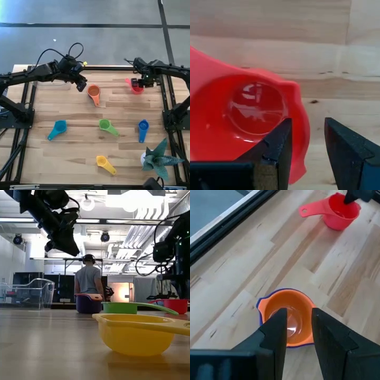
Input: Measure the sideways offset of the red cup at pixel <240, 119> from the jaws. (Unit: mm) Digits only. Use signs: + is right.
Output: -53
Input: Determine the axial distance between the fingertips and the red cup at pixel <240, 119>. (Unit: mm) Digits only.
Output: 26
